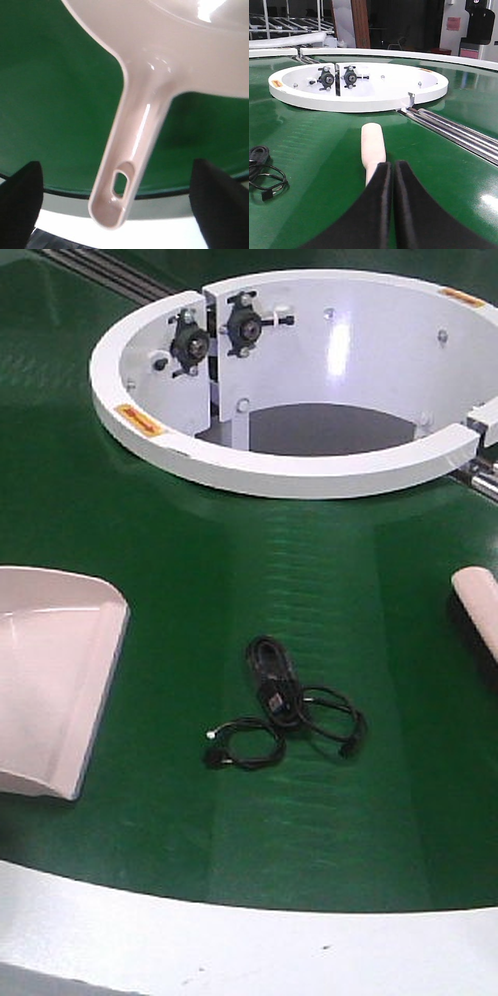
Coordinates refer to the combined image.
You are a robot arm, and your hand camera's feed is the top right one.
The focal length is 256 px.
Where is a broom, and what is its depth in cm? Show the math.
Location: (372, 145)
Endpoints: (361, 155), (385, 151)
Span in the image = √((385 − 361)² + (155 − 151)²) = 24 px
Real span ≈ 3.9 cm
Distance from the camera = focal length × real span / span in the image = 256 × 3.9 / 24 = 41.6 cm
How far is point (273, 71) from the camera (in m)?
1.108
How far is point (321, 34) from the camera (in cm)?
199.0
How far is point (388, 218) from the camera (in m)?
0.085
